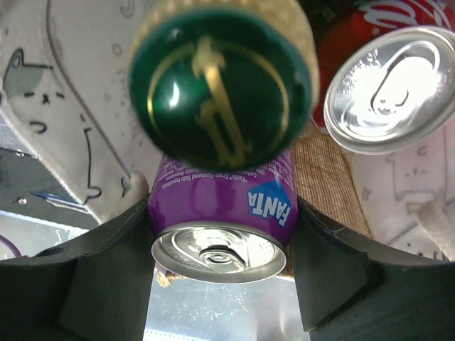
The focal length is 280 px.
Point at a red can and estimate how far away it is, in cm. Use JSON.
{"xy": [345, 25], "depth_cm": 10.4}
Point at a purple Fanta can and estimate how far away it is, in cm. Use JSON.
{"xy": [223, 225], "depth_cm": 9.3}
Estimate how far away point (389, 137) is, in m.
0.123
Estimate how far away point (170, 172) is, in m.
0.108
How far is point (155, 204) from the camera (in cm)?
10.8
